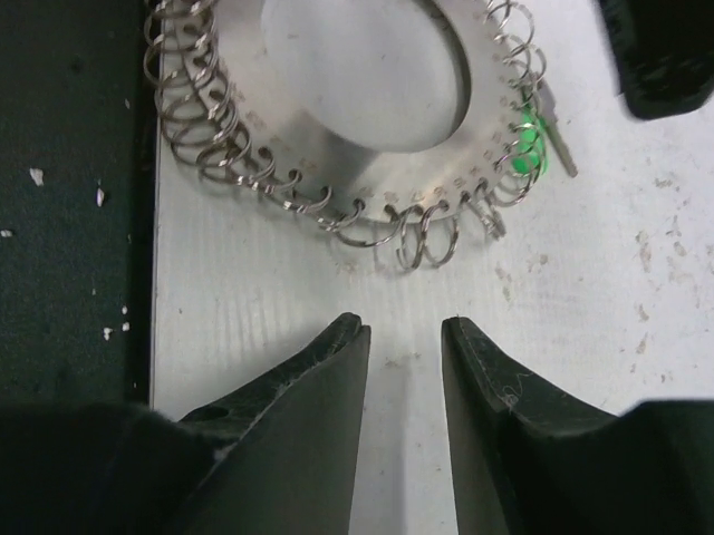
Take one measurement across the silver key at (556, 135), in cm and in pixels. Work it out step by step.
True size ~ 4.8 cm
Endpoints: (540, 83), (569, 175)
Size in pixels = sqrt((569 - 540)**2 + (175 - 83)**2) = 96 px
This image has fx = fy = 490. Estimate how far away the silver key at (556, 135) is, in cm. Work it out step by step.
Distance = focal length * true size / size in pixels = 490 * 4.8 / 96 = 24.5 cm
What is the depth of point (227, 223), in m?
0.149
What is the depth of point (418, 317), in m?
0.175
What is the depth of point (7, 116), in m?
0.126
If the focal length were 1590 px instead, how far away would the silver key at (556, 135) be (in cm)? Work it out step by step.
Distance = focal length * true size / size in pixels = 1590 * 4.8 / 96 = 79.5 cm
